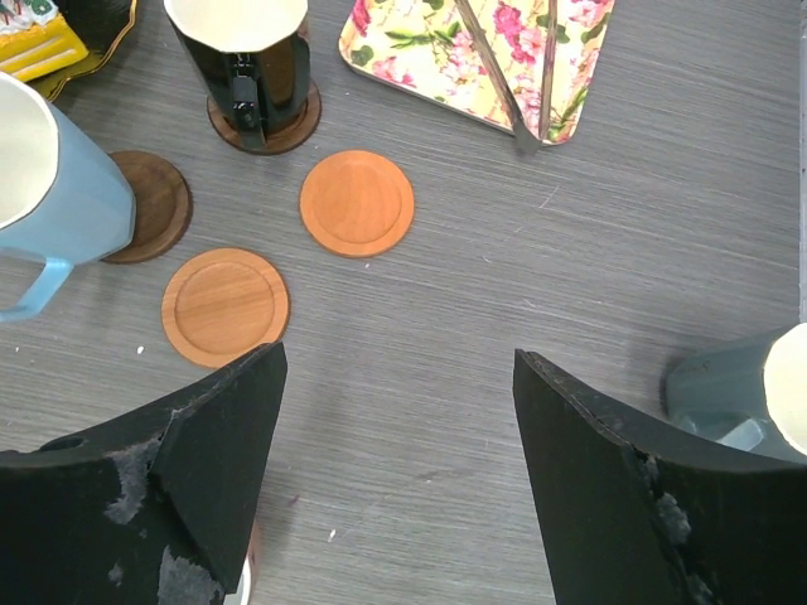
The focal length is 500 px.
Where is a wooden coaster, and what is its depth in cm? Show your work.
Position in the image: (225, 301)
Endpoints: (165, 332), (281, 277)
Apparent size = √((281 - 165)² + (332 - 277)²) = 128 px
Real size ≈ 8.9 cm
Depth = focal length × real size / apparent size = 500 × 8.9 / 128 = 34.8 cm
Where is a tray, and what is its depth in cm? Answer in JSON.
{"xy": [412, 44], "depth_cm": 42.9}
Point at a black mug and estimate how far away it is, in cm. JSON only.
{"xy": [259, 87], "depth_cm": 30.8}
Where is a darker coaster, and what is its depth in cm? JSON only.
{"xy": [293, 135], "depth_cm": 39.2}
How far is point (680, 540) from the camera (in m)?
0.061
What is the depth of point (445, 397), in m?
0.365
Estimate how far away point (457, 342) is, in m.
0.376
